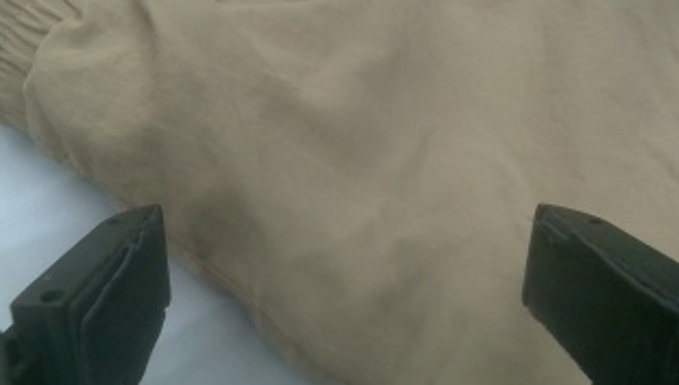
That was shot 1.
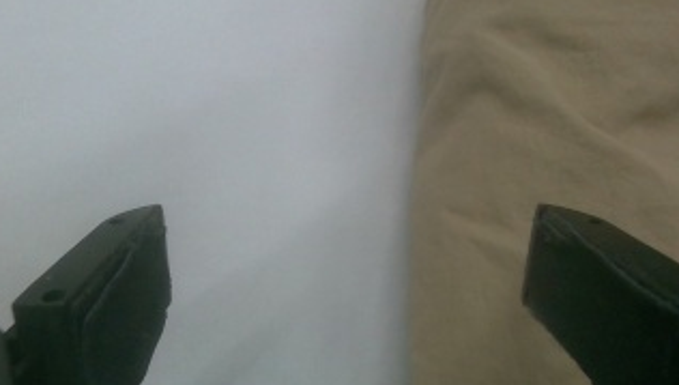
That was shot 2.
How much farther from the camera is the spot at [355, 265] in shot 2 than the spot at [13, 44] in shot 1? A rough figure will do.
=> 0.06 m
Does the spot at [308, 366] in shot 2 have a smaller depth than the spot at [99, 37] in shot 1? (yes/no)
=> no
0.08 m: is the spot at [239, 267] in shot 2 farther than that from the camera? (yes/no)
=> yes
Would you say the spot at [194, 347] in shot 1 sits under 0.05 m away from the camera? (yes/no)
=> no
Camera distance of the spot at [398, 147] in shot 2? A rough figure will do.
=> 0.22 m
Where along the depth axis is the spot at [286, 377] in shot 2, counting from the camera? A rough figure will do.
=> 0.15 m
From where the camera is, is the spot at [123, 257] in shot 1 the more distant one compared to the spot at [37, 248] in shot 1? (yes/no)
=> no
